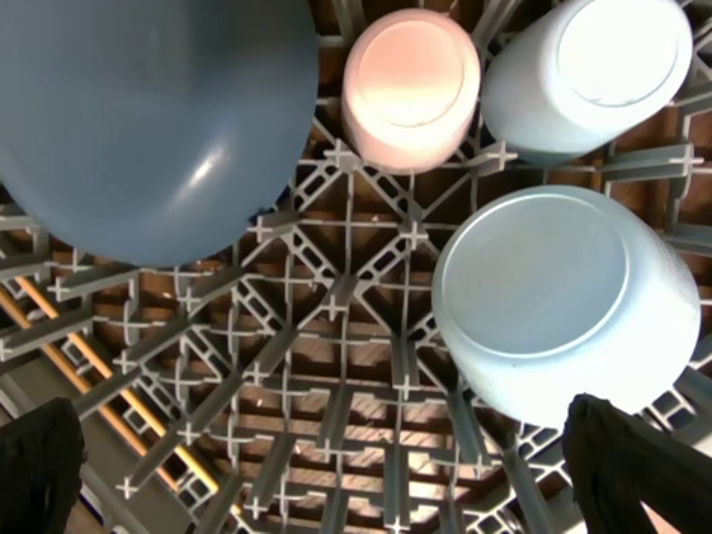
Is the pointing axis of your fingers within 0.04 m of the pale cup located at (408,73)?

no

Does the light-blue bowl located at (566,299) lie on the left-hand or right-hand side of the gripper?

right

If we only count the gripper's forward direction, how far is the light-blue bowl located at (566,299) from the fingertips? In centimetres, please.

10.7

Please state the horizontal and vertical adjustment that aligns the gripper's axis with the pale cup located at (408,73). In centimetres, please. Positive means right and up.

[3.9, 5.7]

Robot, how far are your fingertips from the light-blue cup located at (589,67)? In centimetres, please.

18.5

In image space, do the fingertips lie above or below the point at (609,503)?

above

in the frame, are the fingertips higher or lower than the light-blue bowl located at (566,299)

lower

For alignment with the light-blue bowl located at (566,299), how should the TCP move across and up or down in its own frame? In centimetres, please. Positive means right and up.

[10.5, -2.8]

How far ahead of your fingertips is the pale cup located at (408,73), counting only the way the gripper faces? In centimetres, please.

14.9

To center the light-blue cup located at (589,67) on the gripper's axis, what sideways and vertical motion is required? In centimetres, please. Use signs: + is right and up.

[10.9, 6.1]

